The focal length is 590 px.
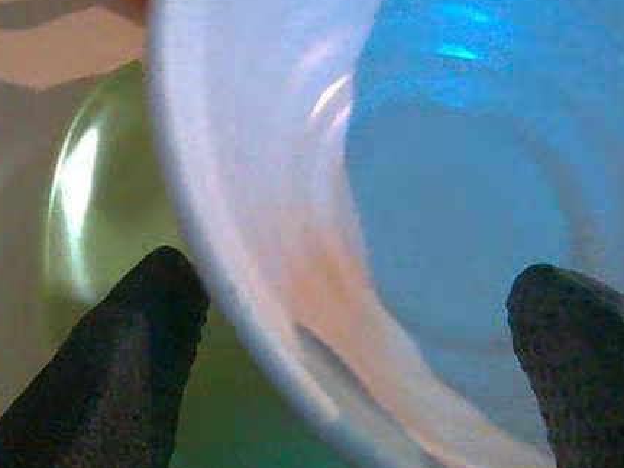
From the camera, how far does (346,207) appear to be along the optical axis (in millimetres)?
135

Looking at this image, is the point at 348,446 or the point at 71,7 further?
the point at 71,7

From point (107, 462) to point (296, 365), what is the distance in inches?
0.95

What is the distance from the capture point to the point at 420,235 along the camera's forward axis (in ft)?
0.46

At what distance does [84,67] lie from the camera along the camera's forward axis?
20.1 centimetres

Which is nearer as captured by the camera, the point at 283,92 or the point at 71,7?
the point at 283,92

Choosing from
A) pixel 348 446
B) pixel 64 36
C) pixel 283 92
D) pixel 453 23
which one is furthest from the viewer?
pixel 64 36

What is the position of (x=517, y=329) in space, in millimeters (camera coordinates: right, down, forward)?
(35, 16, 102)

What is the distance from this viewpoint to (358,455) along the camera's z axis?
0.07 metres

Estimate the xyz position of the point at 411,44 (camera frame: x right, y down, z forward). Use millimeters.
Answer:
(25, -48, 149)

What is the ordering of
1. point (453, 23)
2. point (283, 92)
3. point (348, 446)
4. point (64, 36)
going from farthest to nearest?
point (64, 36), point (453, 23), point (283, 92), point (348, 446)

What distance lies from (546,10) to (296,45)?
0.232 ft

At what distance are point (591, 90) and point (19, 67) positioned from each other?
0.17m

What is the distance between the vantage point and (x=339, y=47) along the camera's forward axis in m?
0.14

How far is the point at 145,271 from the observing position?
0.09 metres

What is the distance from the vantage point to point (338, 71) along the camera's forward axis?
0.14 m

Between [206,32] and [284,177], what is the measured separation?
0.132 feet

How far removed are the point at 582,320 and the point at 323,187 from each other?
0.06 metres

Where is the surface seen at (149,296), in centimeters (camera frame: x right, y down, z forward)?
(-2.2, 0.9, 8.0)

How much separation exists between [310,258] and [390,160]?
0.127 ft

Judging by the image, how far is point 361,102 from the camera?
0.14 metres

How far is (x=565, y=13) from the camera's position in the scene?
150 millimetres

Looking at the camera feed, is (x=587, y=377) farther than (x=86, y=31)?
No
